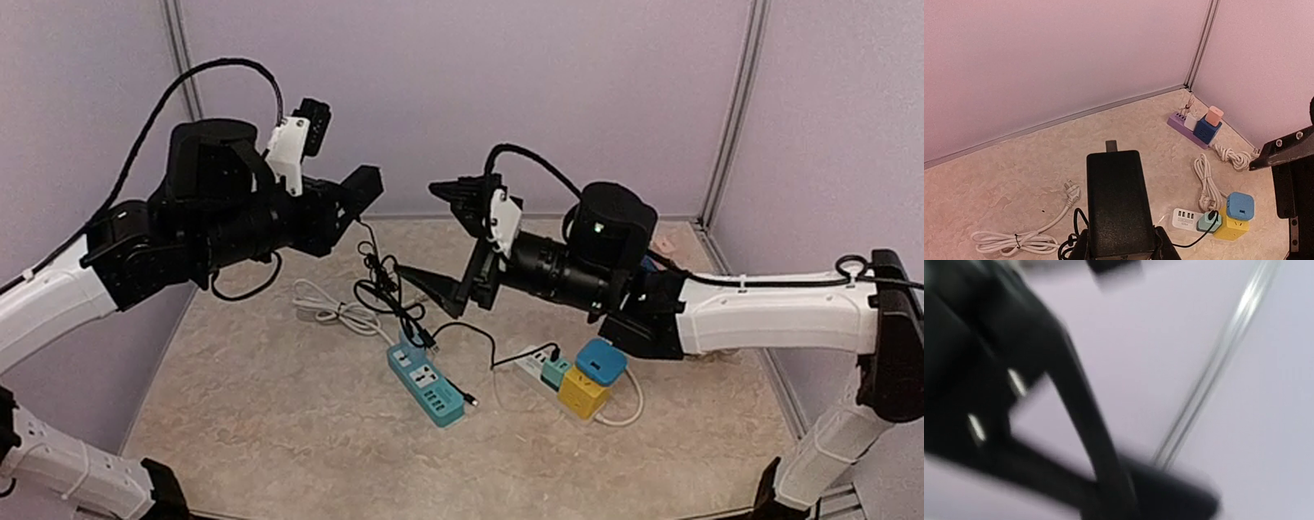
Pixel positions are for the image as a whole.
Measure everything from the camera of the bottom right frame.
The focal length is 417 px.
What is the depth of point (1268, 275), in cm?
72.8
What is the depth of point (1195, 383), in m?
0.810
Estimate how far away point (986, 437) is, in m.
0.142
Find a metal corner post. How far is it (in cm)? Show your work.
Location: (1233, 330)
Opposite edges: (1217, 339), (1236, 349)
Span in pixels = √((1236 - 1217)² + (349 - 339)²) = 21 px
Physical span ≈ 4.0 cm
Distance from the camera = focal length × physical span / span in pixels = 417 × 4.0 / 21 = 79.4 cm
